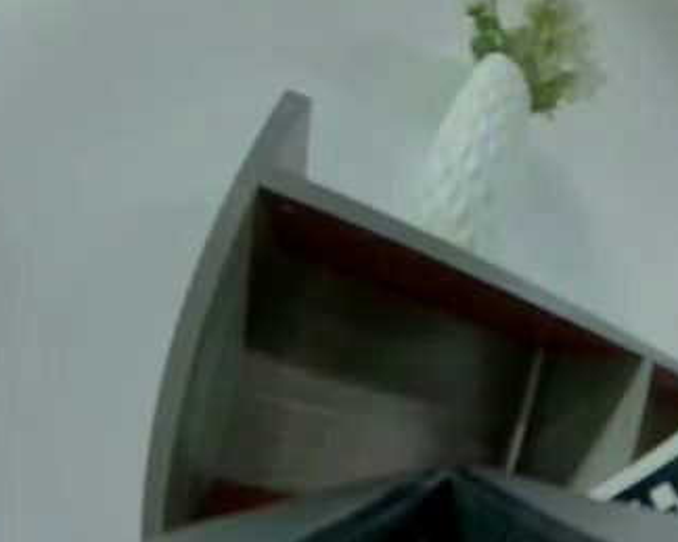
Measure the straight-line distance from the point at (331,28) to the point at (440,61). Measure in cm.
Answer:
13.2 centimeters
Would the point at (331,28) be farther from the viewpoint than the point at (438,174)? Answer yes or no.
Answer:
yes
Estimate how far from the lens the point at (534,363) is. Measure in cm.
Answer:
29.6 centimeters
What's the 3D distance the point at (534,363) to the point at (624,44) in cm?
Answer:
77.0 centimeters
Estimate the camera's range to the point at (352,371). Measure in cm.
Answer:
27.3 centimeters
